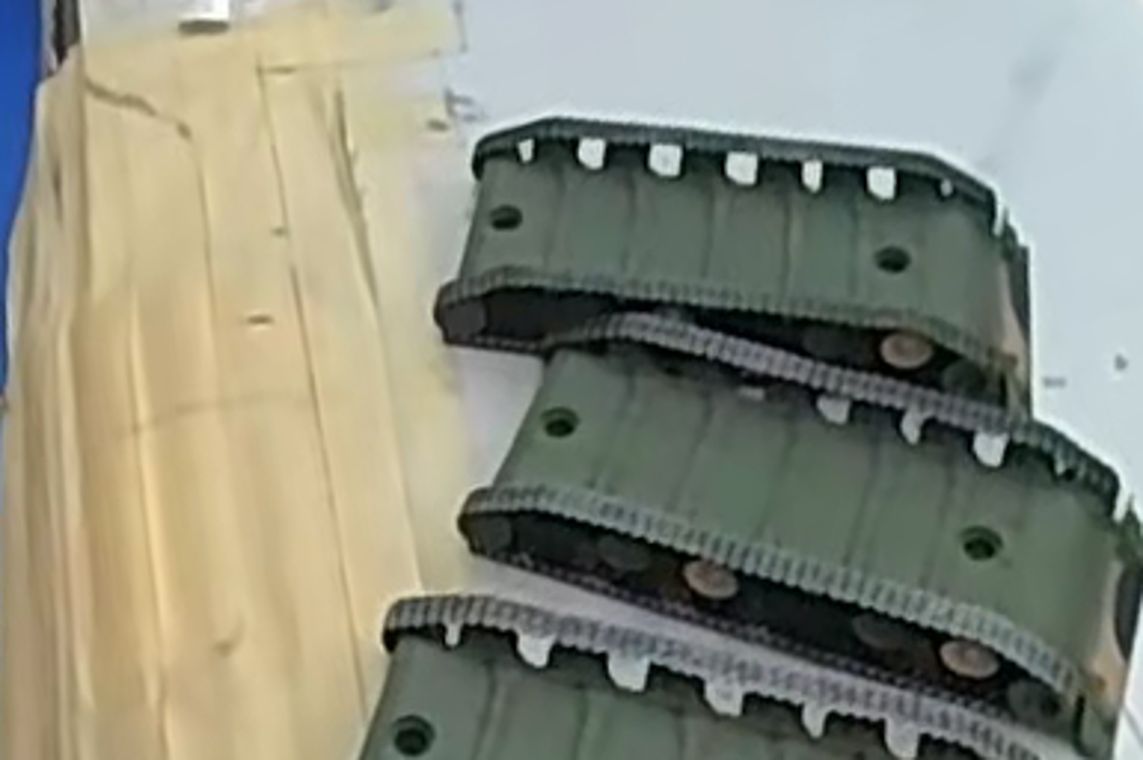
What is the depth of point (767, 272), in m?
0.318
